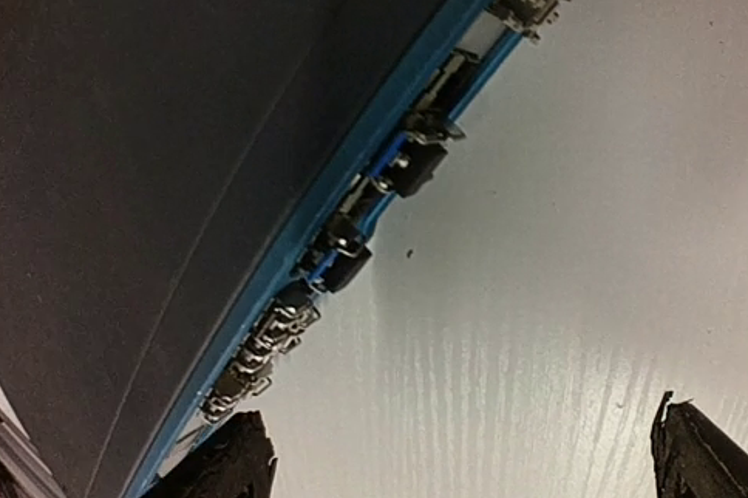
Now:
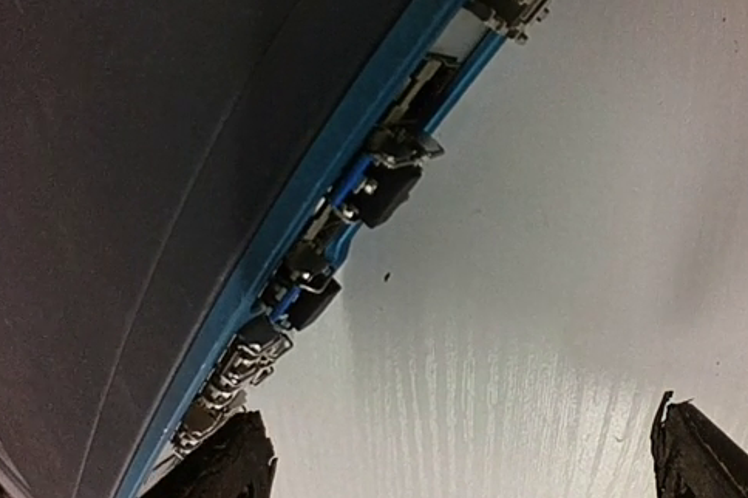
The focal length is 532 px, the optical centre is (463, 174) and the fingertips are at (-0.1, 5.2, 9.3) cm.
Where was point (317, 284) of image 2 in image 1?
[352, 249]
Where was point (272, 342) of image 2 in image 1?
[305, 307]
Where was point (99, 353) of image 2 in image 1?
[138, 321]
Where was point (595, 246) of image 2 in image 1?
[598, 223]
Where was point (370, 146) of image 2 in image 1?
[404, 125]
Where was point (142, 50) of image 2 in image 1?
[198, 41]
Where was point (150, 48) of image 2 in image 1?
[206, 40]
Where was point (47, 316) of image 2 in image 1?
[87, 288]
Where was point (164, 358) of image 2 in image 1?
[203, 320]
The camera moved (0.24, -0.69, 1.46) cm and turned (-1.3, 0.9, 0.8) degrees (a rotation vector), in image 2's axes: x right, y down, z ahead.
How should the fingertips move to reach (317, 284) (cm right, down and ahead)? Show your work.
Match in image 1: (352, 249)
Lens distortion: too large to triangulate
Depth ≈ 9.5 cm
Right of the camera = (x - centre x) × depth / focal length = (317 - 463) × 9.5 / 532 = -2.6 cm
Down from the camera = (y - centre y) × depth / focal length = (284 - 174) × 9.5 / 532 = 2.0 cm
Offset = (right, down, depth) - fingertips = (-2.6, 2.0, 9.5) - (-0.1, 5.2, 9.3) = (-2.5, -3.2, 0.2) cm
Between the fingers? no
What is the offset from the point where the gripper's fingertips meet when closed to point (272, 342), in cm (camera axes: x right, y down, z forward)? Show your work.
Match in image 1: (305, 307)
Lens distortion: too large to triangulate
Depth ≈ 10.2 cm
Right of the camera ≈ -4.0 cm
Down from the camera ≈ 3.5 cm
Offset = (right, down, depth) - fingertips = (-4.0, 3.5, 10.2) - (-0.1, 5.2, 9.3) = (-3.9, -1.7, 0.9) cm
Between the fingers? no
